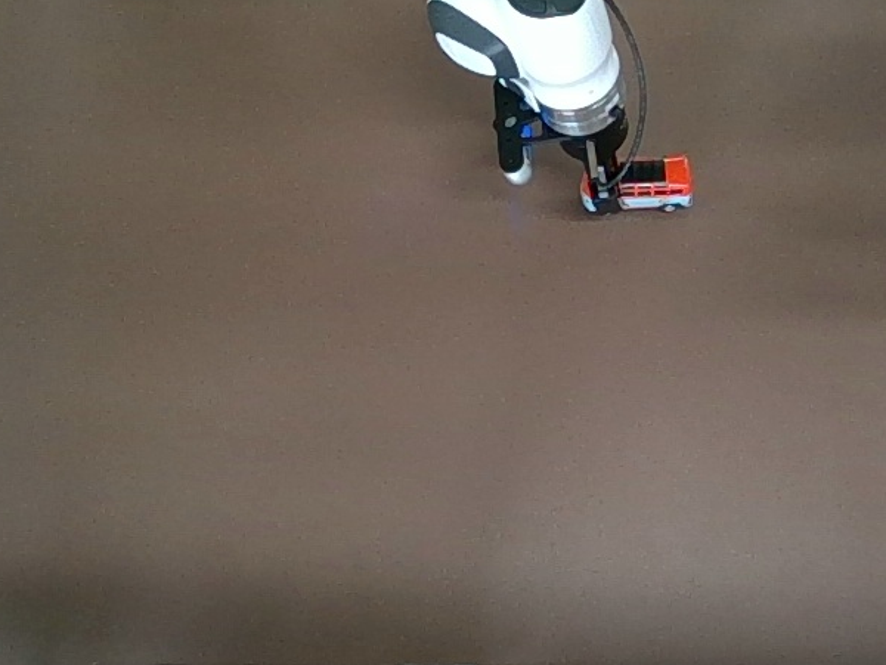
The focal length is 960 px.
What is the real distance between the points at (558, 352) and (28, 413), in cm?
58.2
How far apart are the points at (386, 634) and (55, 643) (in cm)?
33.5
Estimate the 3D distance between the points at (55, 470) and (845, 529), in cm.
83.8
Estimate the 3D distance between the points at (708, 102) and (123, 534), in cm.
82.4
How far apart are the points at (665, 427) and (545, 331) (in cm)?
16.5
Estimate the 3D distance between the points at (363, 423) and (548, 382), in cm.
20.7
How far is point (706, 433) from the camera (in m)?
1.041
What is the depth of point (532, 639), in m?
0.976
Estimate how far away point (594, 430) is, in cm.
104.2
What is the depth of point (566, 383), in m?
1.058
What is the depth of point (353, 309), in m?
1.087
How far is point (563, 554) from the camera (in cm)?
100.0
